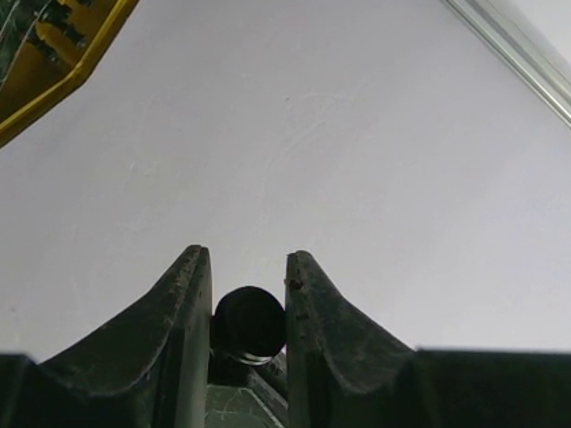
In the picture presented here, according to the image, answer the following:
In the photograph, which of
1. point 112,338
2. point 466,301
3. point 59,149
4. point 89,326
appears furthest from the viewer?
point 466,301

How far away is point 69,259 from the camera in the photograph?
0.710 meters

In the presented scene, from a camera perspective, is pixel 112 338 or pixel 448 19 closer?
pixel 112 338

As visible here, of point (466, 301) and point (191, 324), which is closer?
point (191, 324)

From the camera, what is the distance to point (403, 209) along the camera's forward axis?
0.752m

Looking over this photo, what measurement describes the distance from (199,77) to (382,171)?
0.826 ft

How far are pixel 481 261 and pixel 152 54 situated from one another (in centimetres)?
48.8

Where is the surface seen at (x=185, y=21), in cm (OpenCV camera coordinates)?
(-11.6, -22.4, 66.8)

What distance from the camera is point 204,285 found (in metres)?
0.117

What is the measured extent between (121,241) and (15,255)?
0.420 feet

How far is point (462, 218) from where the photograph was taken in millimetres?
765

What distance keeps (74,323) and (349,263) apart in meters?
0.352

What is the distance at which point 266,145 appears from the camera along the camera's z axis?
712 mm

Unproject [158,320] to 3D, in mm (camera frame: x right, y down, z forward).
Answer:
(-20, 16, 92)

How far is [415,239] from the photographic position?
76.3 centimetres

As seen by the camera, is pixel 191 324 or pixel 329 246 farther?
pixel 329 246

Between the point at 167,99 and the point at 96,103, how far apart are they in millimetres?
83

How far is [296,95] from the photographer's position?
704 millimetres

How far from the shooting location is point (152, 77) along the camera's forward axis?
0.677 metres

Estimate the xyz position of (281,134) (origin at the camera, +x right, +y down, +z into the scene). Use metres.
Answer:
(-0.006, -0.096, 0.712)

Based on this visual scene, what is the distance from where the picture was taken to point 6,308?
0.714m

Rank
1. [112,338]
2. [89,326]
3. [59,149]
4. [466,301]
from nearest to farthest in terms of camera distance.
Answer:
1. [112,338]
2. [59,149]
3. [89,326]
4. [466,301]

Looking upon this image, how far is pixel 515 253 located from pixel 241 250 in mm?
355
